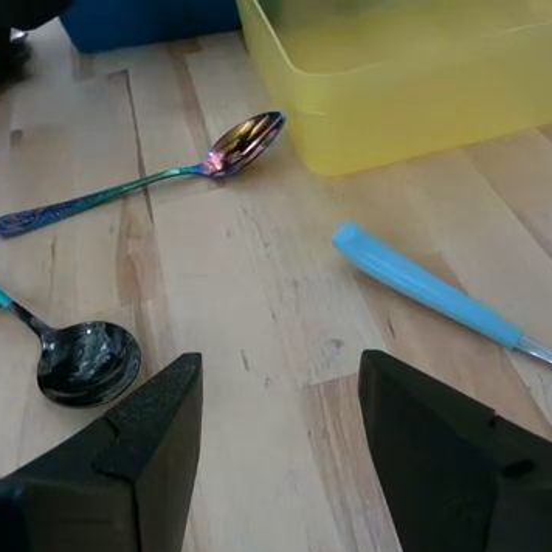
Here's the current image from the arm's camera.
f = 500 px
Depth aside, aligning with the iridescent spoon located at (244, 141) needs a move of 0.3 in left and 1.4 in up.
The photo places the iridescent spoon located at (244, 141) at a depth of 11.0 in.
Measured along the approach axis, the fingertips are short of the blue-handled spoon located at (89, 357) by 3.4 in.
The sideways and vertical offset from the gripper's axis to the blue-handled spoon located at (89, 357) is 2.8 in left and 1.7 in down.
